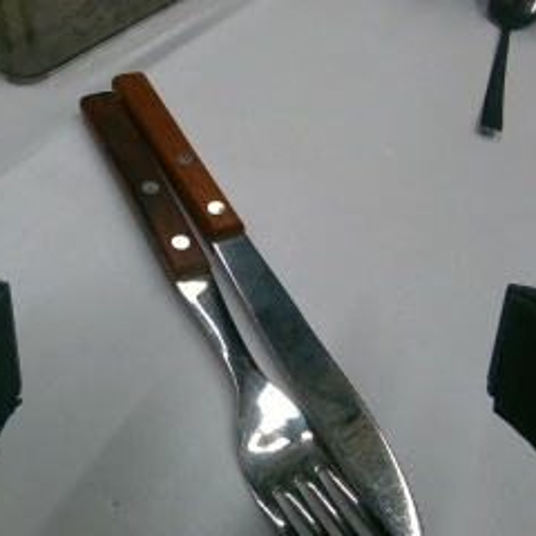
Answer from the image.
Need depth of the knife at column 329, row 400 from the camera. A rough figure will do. 13 centimeters.
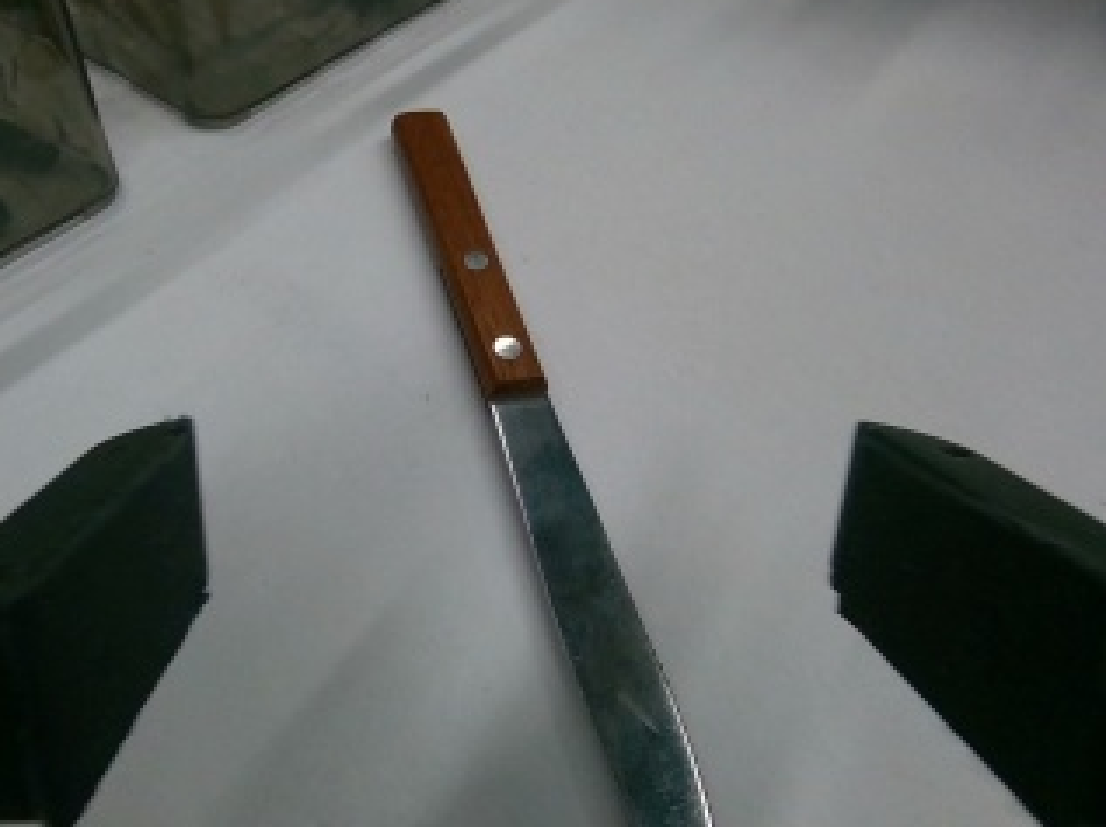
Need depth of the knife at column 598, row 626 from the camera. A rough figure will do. 13 centimeters.
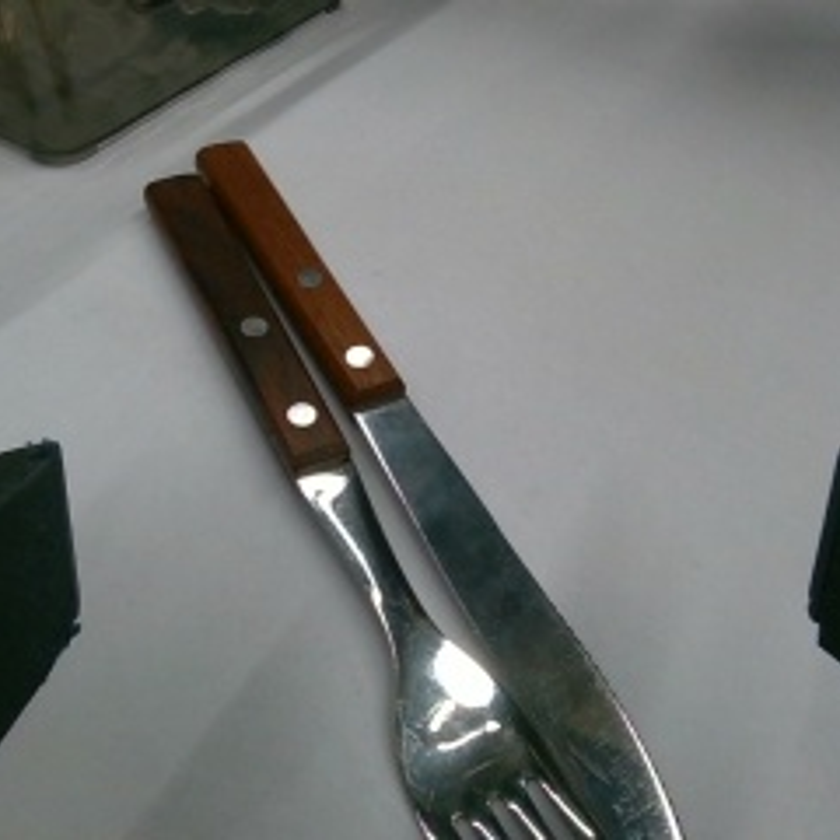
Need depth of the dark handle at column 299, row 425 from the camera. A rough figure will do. 15 centimeters.
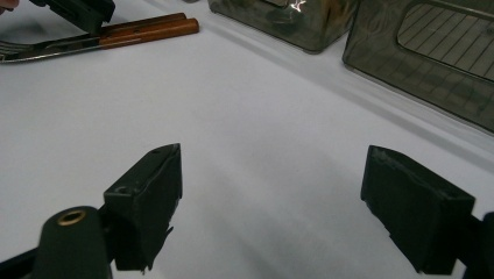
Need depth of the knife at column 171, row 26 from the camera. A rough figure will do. 25 centimeters.
